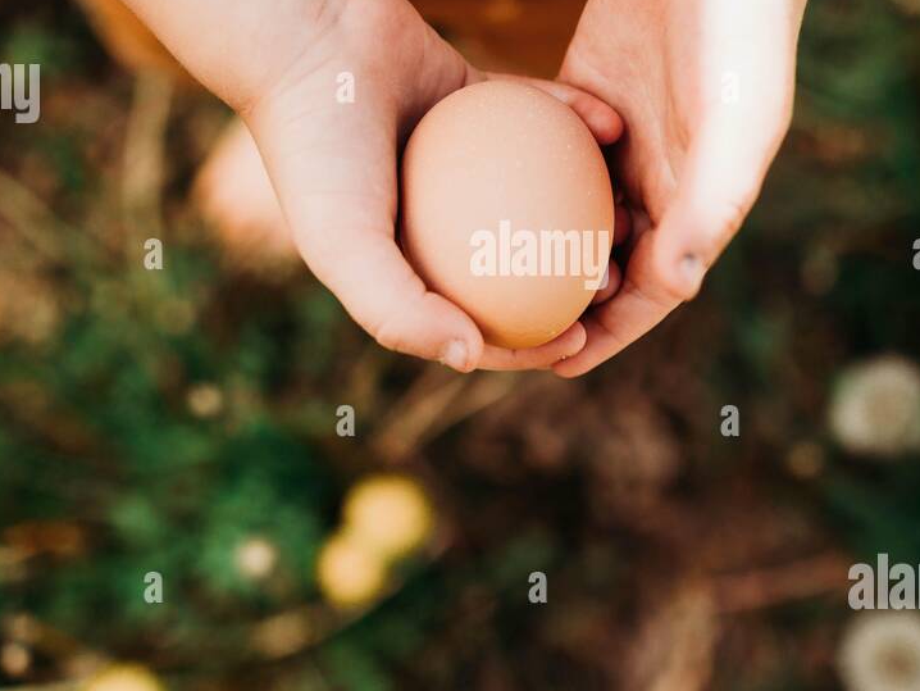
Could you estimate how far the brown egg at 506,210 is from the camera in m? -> 0.325 meters
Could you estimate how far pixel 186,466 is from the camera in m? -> 0.496 meters
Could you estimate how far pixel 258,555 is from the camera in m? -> 0.481 meters
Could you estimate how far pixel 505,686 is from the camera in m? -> 0.517 meters
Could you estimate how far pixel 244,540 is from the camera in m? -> 0.482 meters
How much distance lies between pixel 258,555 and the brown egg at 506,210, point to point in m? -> 0.199 meters
